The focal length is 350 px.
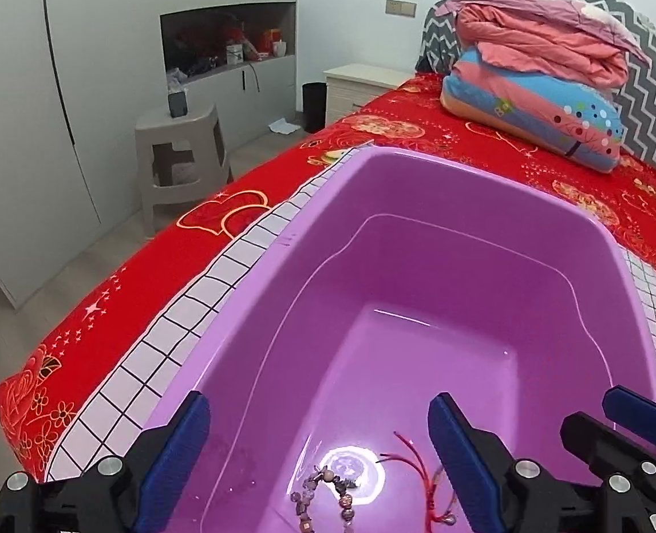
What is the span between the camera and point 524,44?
0.781 metres

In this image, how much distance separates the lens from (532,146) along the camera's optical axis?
3.110 feet

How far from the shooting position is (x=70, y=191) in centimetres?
108.9

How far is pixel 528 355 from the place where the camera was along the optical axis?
331 millimetres

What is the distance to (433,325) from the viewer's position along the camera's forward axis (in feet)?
1.279

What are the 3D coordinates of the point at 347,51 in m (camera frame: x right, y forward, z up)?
(0.124, 1.883, 1.337)

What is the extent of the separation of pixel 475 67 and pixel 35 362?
1.230 meters

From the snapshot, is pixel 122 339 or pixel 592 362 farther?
pixel 122 339

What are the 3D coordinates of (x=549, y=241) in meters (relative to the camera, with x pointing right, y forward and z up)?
(0.211, 0.288, 0.029)

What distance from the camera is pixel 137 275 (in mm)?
435

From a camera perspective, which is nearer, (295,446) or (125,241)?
(295,446)

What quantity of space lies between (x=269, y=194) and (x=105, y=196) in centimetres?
108.6

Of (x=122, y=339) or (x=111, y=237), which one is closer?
(x=122, y=339)

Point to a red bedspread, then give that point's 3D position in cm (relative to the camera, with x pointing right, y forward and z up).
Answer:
(217, 208), at (-18.1, 55.4, 9.8)

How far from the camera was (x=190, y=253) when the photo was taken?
471 millimetres

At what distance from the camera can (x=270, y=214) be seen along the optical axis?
0.538 m

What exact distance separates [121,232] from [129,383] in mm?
1266

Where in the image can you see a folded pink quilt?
(543, 36)

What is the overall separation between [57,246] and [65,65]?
72.1 centimetres
